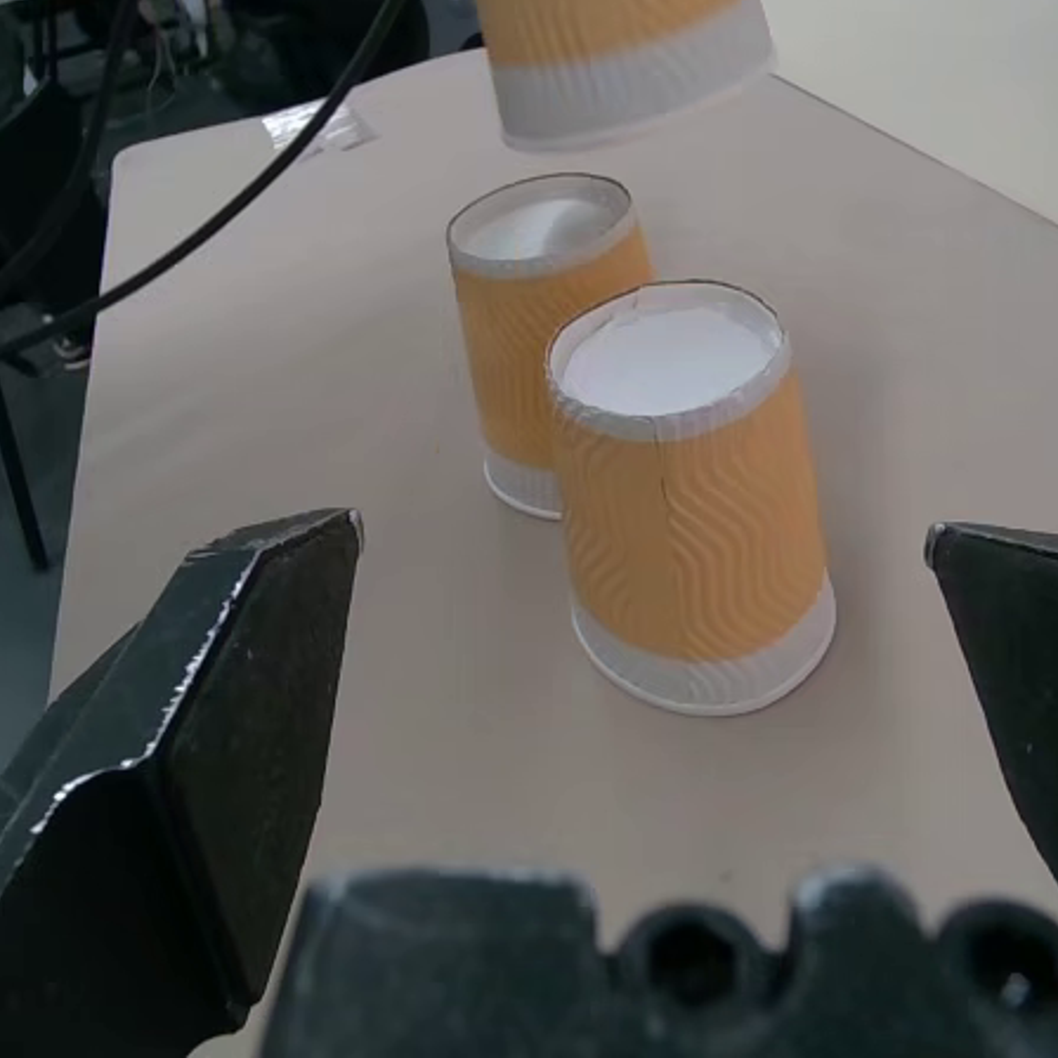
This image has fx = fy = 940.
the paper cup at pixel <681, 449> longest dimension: 10 cm
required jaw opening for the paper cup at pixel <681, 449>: 6 cm
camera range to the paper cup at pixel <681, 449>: 19 cm
